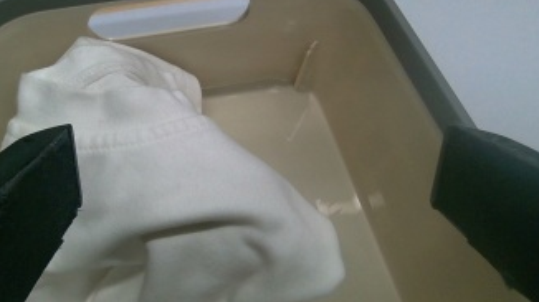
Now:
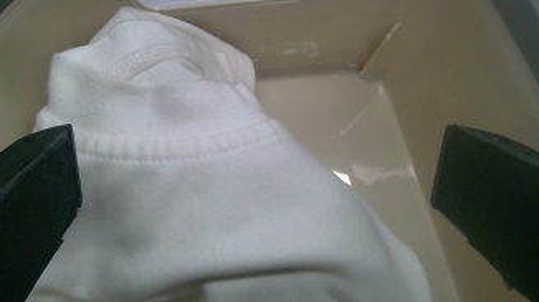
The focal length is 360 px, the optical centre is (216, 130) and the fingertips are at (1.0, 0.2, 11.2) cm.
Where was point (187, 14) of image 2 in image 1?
[137, 42]
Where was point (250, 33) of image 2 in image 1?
[194, 57]
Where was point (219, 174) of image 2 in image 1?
[155, 155]
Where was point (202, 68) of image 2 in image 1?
[146, 81]
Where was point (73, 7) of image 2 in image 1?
[39, 39]
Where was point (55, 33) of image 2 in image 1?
[23, 61]
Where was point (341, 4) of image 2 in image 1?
[265, 28]
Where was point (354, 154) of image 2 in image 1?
[294, 154]
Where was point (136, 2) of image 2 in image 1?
[93, 33]
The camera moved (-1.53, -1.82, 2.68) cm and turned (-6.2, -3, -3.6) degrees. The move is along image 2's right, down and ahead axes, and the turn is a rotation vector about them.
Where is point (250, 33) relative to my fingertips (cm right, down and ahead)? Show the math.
Same point in image 1: (194, 57)
Lens distortion: small
Corrected for the turn = (194, 57) rotated by (6.2, 3, 3.6) degrees = (219, 15)
Parallax in x = 219 - 250 = -31 px
Pixels from centre = 219 - 216 = 3 px
Depth = (focal length * move right - pixels from centre * move ahead) / parallax = (360 * (-1.53) - 3 * 2.68) / (-31) = (-550.8 - 8.04) / (-31) = -558.84 / (-31) = 18.0 cm
Right of the camera = (x - centre x) * depth / focal length = (250 - 216) * 18.0 / 360 = 1.7 cm
Down from the camera = (y - centre y) * depth / focal length = (33 - 130) * 18.0 / 360 = -4.8 cm
Offset = (right, down, depth) - fingertips = (1.7, -4.8, 18.0) - (1.0, 0.2, 11.2) = (0.7, -5.0, 6.8) cm
Between the fingers? no
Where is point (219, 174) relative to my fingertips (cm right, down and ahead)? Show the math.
Same point in image 1: (155, 155)
Lens distortion: small
Corrected for the turn = (155, 155) rotated by (6.2, 3, 3.6) degrees = (174, 113)
Parallax in y = 113 - 174 = -61 px
Pixels from centre = 113 - 130 = -17 px
Depth = (focal length * move down - pixels from centre * move ahead) / parallax = (360 * (-1.82) - (-17) * 2.68) / (-61) = (-655.2 - (-45.56)) / (-61) = -609.64 / (-61) = 10.0 cm
Right of the camera = (x - centre x) * depth / focal length = (219 - 216) * 10.0 / 360 = 0.1 cm
Down from the camera = (y - centre y) * depth / focal length = (174 - 130) * 10.0 / 360 = 1.2 cm
Offset = (right, down, depth) - fingertips = (0.1, 1.2, 10.0) - (1.0, 0.2, 11.2) = (-0.9, 1.0, -1.2) cm
Between the fingers? yes
